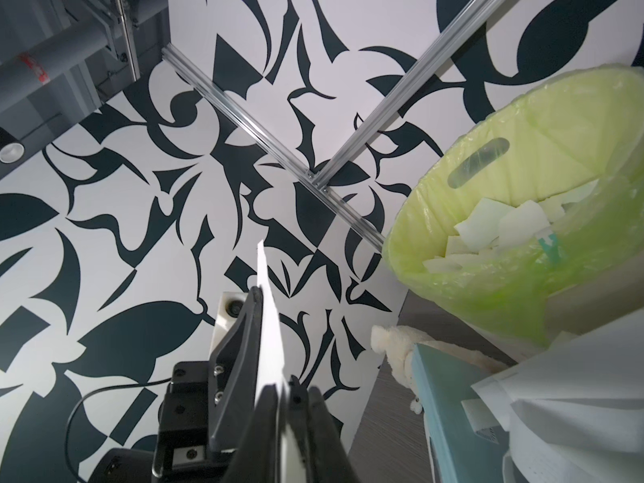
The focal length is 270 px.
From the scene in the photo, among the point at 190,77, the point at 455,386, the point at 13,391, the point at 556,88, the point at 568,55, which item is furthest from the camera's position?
the point at 190,77

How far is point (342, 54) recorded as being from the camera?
1.699ft

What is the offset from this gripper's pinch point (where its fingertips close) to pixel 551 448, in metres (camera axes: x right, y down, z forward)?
(0.140, 0.060, 0.074)

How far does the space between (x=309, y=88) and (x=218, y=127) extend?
291 mm

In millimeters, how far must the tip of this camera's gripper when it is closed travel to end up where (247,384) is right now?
58

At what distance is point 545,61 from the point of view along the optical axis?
415 mm

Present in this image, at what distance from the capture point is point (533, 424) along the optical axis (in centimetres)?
19.2

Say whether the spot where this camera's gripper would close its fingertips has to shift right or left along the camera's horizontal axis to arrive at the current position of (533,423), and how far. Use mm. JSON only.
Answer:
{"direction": "right", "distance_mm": 147}

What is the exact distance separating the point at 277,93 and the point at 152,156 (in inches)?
13.32

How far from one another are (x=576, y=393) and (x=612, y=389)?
0.65 inches

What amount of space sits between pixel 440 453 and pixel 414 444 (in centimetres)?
34.3

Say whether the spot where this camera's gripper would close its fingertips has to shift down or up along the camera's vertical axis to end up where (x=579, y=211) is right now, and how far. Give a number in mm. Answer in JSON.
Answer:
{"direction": "up", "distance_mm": 70}

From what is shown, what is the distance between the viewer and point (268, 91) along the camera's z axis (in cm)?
66.2

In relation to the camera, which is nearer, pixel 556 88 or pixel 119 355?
pixel 556 88

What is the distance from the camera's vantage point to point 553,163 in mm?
389

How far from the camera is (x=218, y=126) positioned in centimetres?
73.1

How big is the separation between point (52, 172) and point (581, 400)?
859mm

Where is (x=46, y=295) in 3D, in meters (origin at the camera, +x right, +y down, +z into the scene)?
(-0.546, 0.099, 0.486)

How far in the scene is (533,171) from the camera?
40.8cm

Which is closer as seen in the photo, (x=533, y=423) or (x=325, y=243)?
(x=533, y=423)

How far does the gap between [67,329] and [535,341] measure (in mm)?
729

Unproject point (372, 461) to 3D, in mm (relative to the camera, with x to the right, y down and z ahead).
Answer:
(101, 426, 568)

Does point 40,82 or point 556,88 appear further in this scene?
point 40,82

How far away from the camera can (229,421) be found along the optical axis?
13.6 centimetres

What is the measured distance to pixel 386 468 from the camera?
534 millimetres

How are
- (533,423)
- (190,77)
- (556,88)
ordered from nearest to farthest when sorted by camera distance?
(533,423), (556,88), (190,77)

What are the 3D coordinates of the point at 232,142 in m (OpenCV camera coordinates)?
(-0.255, -0.259, 0.739)
